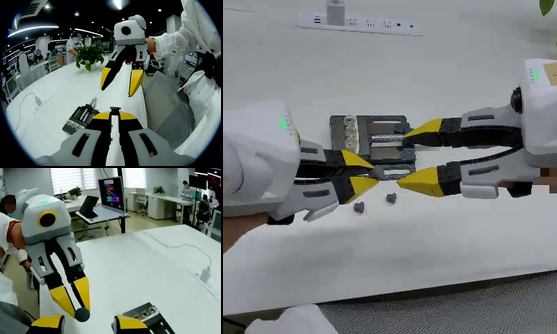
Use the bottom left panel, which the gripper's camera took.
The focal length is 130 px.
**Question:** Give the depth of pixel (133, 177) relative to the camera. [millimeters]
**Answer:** 4175 millimeters.

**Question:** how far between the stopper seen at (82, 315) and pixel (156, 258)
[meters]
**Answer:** 0.483 meters.

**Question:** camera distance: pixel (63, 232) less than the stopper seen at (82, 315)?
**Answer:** No.

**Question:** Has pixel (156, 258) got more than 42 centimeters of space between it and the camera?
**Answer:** Yes.

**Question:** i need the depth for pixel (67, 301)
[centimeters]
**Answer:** 14.0 centimeters.

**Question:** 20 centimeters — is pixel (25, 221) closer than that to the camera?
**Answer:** Yes.

